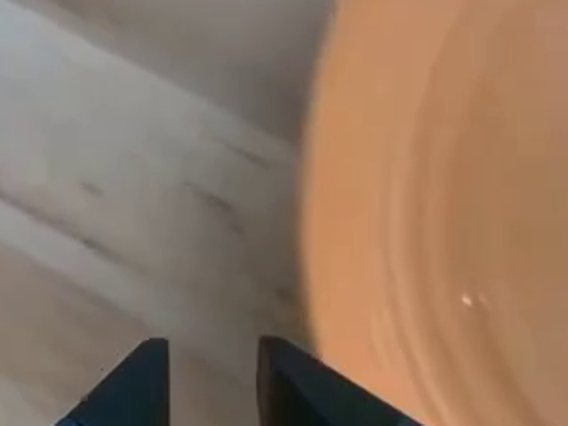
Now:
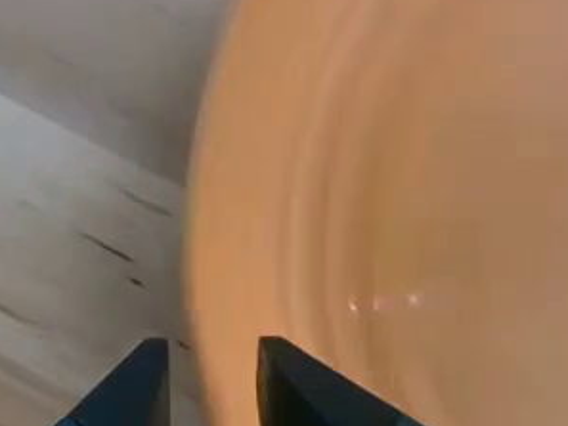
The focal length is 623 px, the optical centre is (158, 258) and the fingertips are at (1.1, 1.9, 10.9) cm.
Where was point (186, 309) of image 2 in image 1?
[300, 264]
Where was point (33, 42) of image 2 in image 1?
[155, 9]
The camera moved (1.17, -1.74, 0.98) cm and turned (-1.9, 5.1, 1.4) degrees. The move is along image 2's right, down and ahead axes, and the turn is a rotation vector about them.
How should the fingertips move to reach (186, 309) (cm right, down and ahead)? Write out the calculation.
Match in image 1: (300, 264)
Lens distortion: small
With the camera's turn undone = (300, 264) rotated by (1.9, -5.1, -1.4) degrees = (243, 241)
Disparity in y = 241 - 309 = -68 px
Pixels from centre = 241 - 258 = -17 px
Depth = (focal length * move down - pixels from centre * move ahead) / disparity = (623 * (-1.74) - (-17) * 0.98) / (-68) = (-1084.02 - (-16.66)) / (-68) = -1067.36 / (-68) = 15.7 cm
Right of the camera = (x - centre x) * depth / focal length = (186 - 158) * 15.7 / 623 = 0.7 cm
Down from the camera = (y - centre y) * depth / focal length = (309 - 258) * 15.7 / 623 = 1.3 cm
From the fingertips = (right, down, depth) - fingertips = (0.7, 1.3, 15.7) - (1.1, 1.9, 10.9) = (-0.4, -0.6, 4.8) cm
Would closing now pinch that exact spot? no
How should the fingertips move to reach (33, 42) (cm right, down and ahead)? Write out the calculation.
Match in image 1: (155, 9)
Lens distortion: small
With the camera's turn undone = (155, 9) rotated by (1.9, -5.1, -1.4) degrees = (92, -16)
Disparity in x = 92 - 33 = 59 px
Pixels from centre = 92 - 158 = -66 px
Depth = (focal length * move right - pixels from centre * move ahead) / disparity = (623 * 1.17 - (-66) * 0.98) / 59 = (728.91 - (-64.68)) / 59 = 793.59 / 59 = 13.5 cm
Right of the camera = (x - centre x) * depth / focal length = (33 - 158) * 13.5 / 623 = -2.7 cm
Down from the camera = (y - centre y) * depth / focal length = (42 - 258) * 13.5 / 623 = -4.7 cm
From the fingertips = (right, down, depth) - fingertips = (-2.7, -4.7, 13.5) - (1.1, 1.9, 10.9) = (-3.8, -6.6, 2.6) cm
Would closing now pinch that exact spot? no
